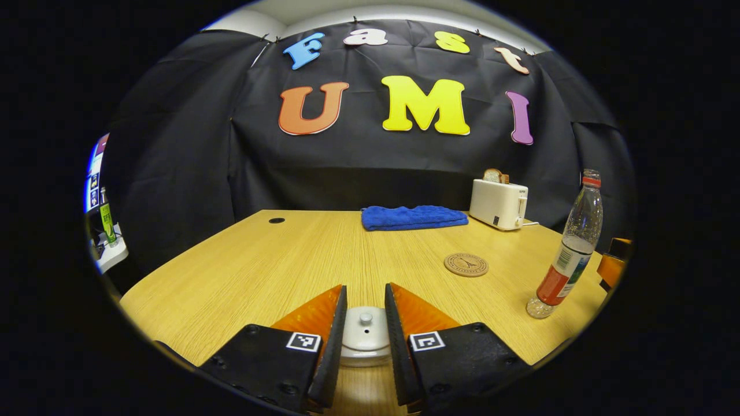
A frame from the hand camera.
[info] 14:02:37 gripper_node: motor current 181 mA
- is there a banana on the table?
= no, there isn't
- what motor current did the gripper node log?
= it logged a motor current of 181 mA.
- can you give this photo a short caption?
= robot gripper at a wooden table
- Measure the wooden table at pixel (260, 271) to the point at pixel (364, 345), straight line. (Unit: cm) Just the number.
= 26.7
- I'd like the distance from the camera to the surface at (360, 227). (Unit: cm) Just the number.
= 51.9
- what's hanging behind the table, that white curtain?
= it's black, not white
